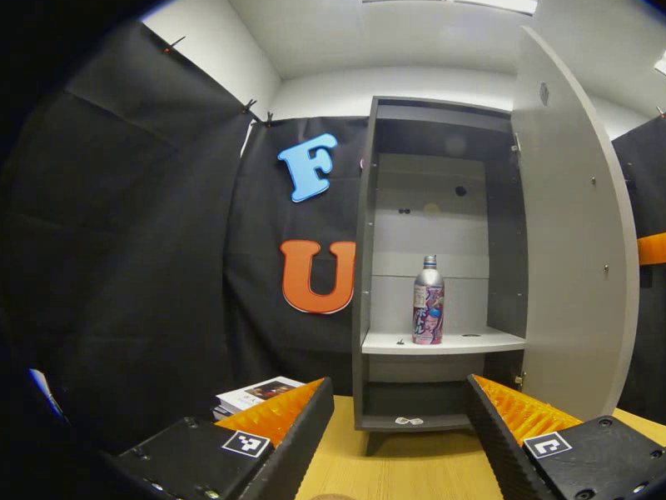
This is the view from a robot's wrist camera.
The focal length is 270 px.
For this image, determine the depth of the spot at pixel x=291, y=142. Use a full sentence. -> In this image, the depth of the spot at pixel x=291, y=142 is roughly 116.4 cm.
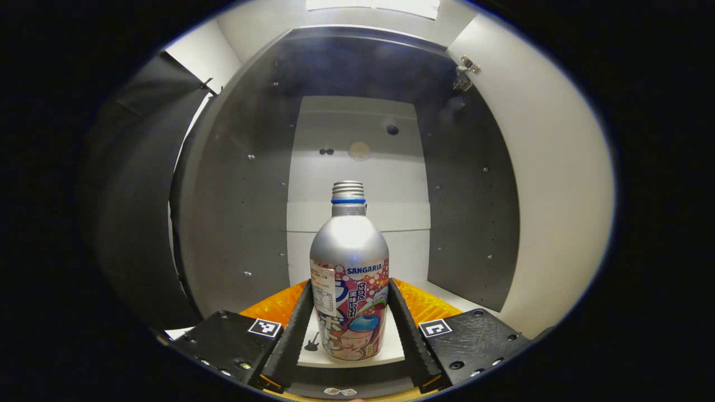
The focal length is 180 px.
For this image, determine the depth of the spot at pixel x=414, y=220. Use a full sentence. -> In this image, the depth of the spot at pixel x=414, y=220 is roughly 40.2 cm.
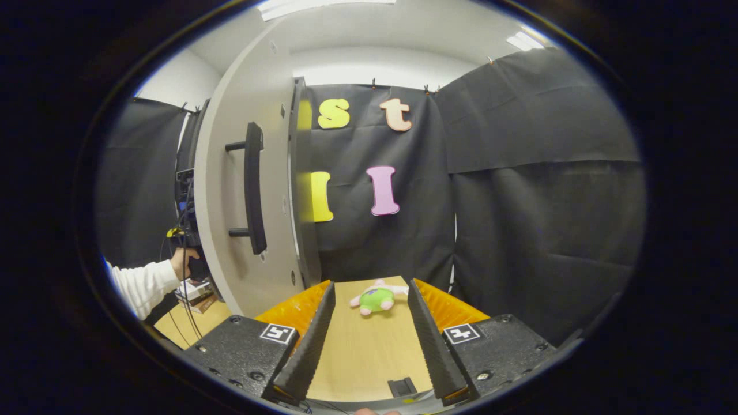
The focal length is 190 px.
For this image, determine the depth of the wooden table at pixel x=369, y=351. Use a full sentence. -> In this image, the depth of the wooden table at pixel x=369, y=351 is roughly 39.6 cm.
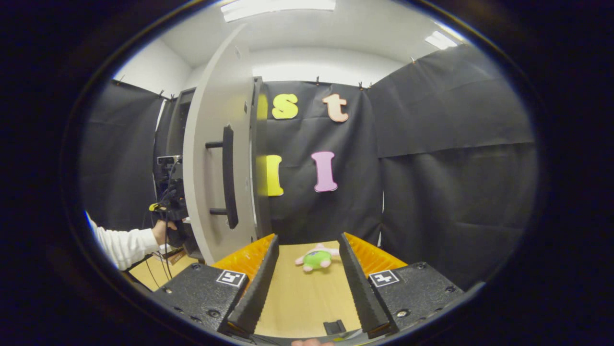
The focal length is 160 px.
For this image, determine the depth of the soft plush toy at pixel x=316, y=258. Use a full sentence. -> In this image, the depth of the soft plush toy at pixel x=316, y=258 is roughly 59.0 cm.
